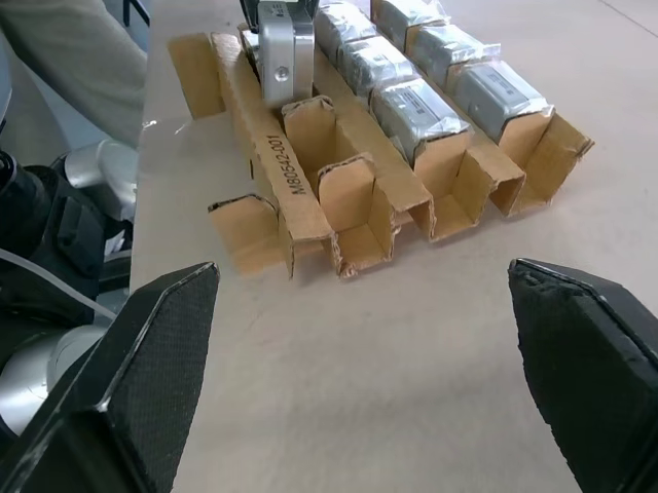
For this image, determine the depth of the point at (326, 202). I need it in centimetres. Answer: 18.0 centimeters
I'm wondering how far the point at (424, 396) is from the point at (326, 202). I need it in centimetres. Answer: 8.8 centimeters
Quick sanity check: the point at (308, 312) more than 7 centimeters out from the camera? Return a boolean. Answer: True
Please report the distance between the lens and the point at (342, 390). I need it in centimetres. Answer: 15.7 centimeters
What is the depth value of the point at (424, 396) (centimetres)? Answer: 15.2 centimeters
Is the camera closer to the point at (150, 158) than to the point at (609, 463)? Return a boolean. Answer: False
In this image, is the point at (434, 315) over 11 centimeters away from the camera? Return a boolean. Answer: True
